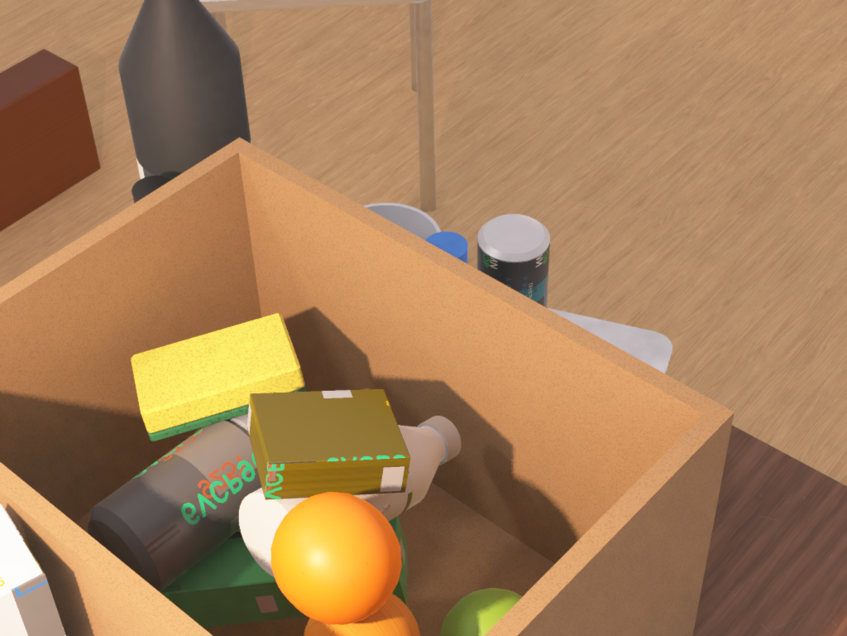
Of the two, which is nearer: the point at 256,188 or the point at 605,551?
the point at 605,551

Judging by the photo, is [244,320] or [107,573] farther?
[244,320]

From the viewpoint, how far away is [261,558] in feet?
2.783

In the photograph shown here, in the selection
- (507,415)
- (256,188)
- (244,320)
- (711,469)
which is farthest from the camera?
(244,320)

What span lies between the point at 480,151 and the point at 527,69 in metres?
0.290

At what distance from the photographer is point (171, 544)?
0.858 metres

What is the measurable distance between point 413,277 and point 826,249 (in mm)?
1720

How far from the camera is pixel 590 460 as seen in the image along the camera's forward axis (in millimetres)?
888

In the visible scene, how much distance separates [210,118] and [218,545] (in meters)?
0.316

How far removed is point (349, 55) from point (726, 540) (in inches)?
82.86

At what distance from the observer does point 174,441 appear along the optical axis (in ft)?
3.508

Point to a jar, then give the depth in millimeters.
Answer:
[179, 503], 866 millimeters

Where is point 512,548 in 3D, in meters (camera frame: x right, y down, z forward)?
(0.062, 0.161, 0.996)

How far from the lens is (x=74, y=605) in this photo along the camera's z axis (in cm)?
78.5

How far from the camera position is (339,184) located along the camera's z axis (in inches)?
104.04

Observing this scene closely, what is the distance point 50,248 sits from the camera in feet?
8.292

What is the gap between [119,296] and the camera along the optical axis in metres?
0.949

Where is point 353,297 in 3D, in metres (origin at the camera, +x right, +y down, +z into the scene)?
(-0.048, -0.014, 0.976)
